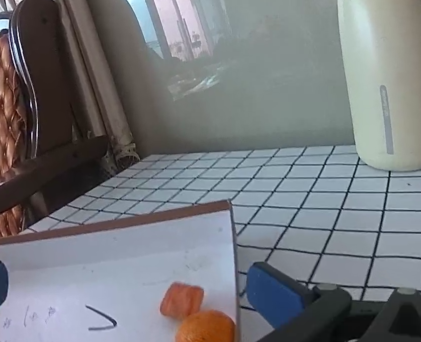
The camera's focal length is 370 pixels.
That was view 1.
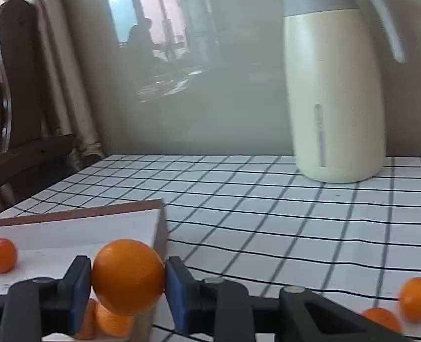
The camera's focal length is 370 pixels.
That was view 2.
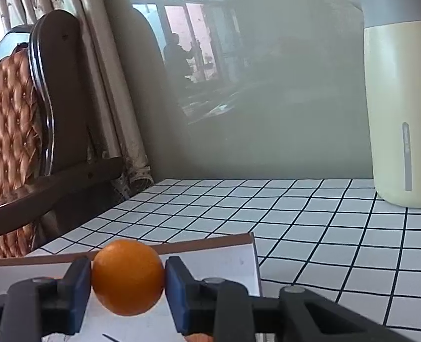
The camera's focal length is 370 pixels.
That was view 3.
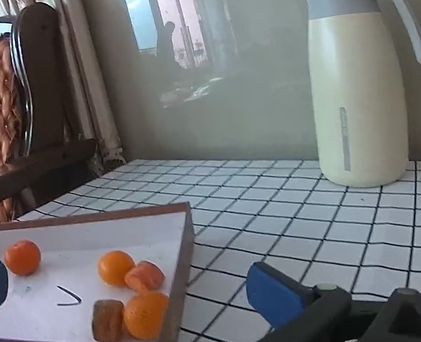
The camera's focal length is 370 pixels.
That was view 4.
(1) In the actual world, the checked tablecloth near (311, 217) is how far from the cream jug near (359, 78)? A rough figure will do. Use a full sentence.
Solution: In the real scene, the checked tablecloth near (311, 217) and the cream jug near (359, 78) are separated by 17 centimetres, point to point.
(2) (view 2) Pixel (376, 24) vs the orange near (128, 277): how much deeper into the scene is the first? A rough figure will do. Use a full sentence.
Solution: The front-to-back separation from the orange near (128, 277) back to pixel (376, 24) is 37 centimetres.
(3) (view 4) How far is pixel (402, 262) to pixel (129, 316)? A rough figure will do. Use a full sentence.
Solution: The vector from pixel (402, 262) to pixel (129, 316) has a length of 24 centimetres.
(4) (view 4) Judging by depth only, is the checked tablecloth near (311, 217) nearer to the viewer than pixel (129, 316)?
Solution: no
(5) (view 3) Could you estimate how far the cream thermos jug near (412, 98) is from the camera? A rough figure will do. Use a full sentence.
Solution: Along the camera's viewing axis, the cream thermos jug near (412, 98) is 37 centimetres out.
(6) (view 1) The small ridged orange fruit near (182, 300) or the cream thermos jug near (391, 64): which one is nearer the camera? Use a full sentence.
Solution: Of the small ridged orange fruit near (182, 300) and the cream thermos jug near (391, 64), the lower depth value goes to the small ridged orange fruit.
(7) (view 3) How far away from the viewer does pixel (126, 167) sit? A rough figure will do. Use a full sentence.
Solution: By my estimate, pixel (126, 167) is 78 centimetres from the camera.
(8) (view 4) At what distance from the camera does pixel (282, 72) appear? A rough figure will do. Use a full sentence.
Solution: Pixel (282, 72) is at a depth of 61 centimetres.
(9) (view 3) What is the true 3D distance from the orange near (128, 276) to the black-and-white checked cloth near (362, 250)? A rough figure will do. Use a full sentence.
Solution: The segment joining the orange near (128, 276) and the black-and-white checked cloth near (362, 250) has a length of 30 centimetres.
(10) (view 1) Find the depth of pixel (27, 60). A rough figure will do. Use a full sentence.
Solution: The z-distance from the camera to pixel (27, 60) is 64 centimetres.
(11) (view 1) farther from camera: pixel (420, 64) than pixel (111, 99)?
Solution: no
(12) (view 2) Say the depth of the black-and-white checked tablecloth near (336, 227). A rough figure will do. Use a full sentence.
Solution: The distance between the lens and the black-and-white checked tablecloth near (336, 227) is 37 centimetres.
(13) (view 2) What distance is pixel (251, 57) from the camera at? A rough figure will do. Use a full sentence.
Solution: From where the picture was taken, pixel (251, 57) is about 61 centimetres away.
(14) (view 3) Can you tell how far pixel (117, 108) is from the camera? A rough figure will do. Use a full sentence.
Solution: Relative to the camera, pixel (117, 108) sits at a depth of 75 centimetres.
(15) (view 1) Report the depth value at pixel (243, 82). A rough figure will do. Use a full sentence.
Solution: The range from the camera to pixel (243, 82) is 63 centimetres.
